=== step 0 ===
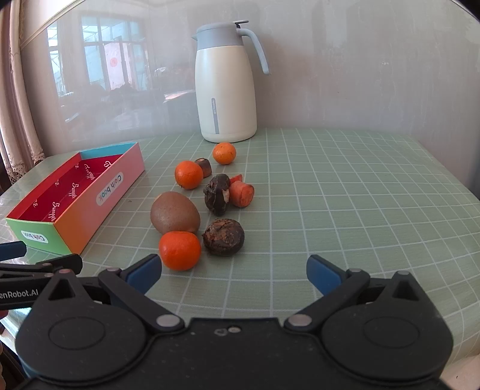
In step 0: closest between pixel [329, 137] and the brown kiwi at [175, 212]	the brown kiwi at [175, 212]
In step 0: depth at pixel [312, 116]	52.4 cm
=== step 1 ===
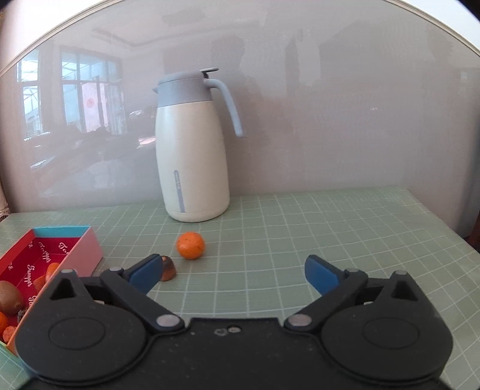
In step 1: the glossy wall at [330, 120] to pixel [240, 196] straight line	27.1 cm
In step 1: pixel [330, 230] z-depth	34.8 cm
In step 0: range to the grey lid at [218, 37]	35.1 cm
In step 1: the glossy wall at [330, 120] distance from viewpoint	44.3 cm
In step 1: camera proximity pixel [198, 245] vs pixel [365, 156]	pixel [198, 245]
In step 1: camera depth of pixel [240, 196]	51.6 cm
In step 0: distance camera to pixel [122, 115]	58.6 cm
